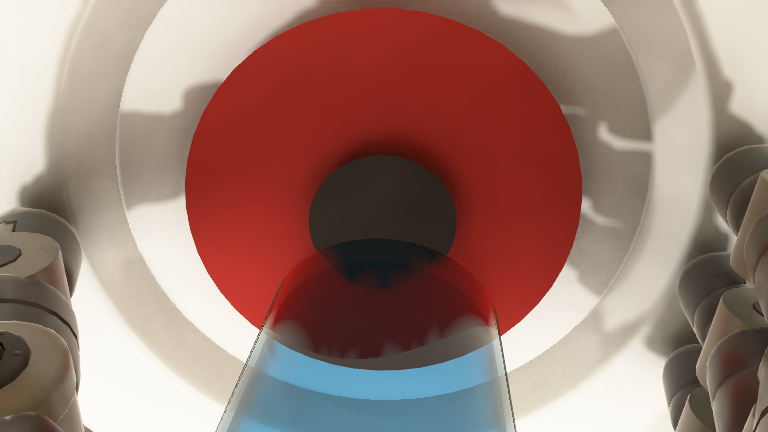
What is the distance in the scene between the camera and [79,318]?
18.1 cm

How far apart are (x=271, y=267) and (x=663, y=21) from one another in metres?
0.124

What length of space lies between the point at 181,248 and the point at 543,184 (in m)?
0.111

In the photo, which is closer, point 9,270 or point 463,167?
point 9,270

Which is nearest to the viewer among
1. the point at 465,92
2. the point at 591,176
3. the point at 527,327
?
the point at 465,92

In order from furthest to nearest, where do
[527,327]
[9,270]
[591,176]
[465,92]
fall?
[527,327] → [591,176] → [465,92] → [9,270]

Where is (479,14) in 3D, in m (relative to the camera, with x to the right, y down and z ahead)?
(0.025, -0.053, 0.151)

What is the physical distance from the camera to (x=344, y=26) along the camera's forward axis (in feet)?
0.460

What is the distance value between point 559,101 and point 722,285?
0.063 meters

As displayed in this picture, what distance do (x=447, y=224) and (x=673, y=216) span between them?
0.227ft

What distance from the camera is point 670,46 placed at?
0.148 m

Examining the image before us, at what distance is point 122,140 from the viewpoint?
0.167 meters

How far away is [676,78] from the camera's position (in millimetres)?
152

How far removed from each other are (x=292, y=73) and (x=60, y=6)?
58mm

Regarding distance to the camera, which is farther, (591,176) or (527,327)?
(527,327)

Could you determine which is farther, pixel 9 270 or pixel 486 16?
pixel 486 16

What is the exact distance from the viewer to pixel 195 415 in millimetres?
198

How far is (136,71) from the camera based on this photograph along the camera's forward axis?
15.8 cm

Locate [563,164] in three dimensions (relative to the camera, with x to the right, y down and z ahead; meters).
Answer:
(0.048, -0.014, 0.155)

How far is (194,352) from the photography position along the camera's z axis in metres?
0.194

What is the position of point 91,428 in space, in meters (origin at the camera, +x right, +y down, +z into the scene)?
(-0.100, 0.073, 0.198)

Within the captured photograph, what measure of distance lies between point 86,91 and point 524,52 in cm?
11.8

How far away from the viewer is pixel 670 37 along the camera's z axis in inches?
5.79
